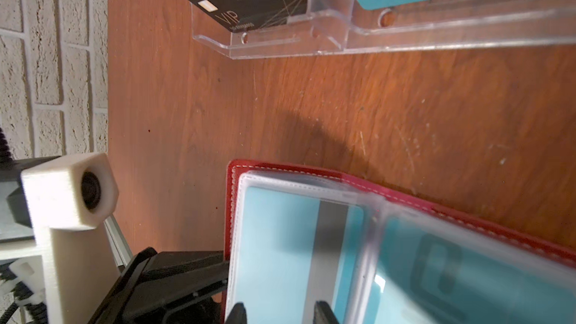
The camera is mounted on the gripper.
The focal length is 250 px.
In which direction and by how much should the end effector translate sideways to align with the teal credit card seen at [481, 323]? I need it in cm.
right by 6.6 centimetres
